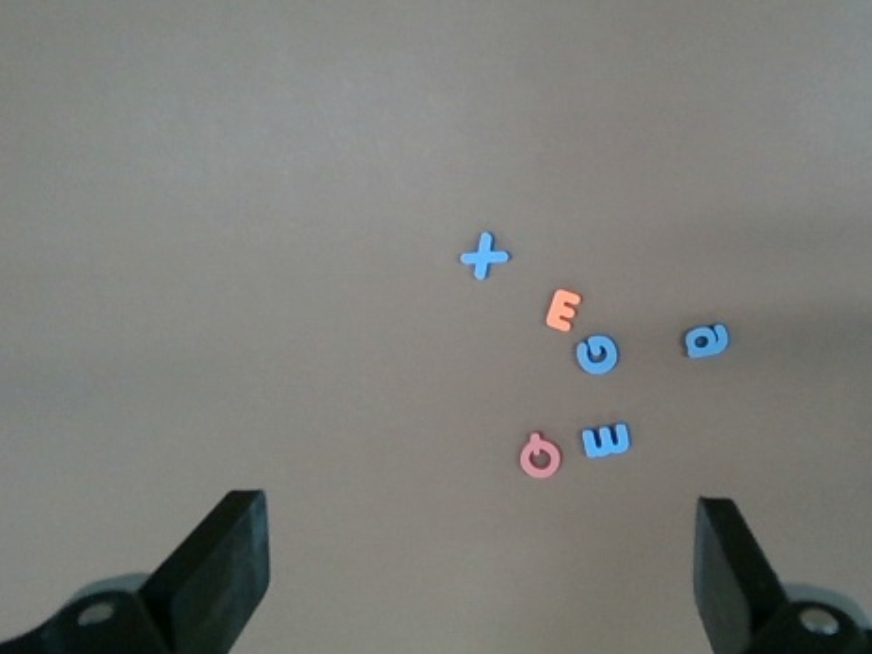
Question: From the wrist camera view, is the orange letter on the gripper's left side? Reply YES or NO.
Answer: NO

Question: Along the tool's pointing axis, how far past the tip is the orange letter?
Answer: 430 millimetres

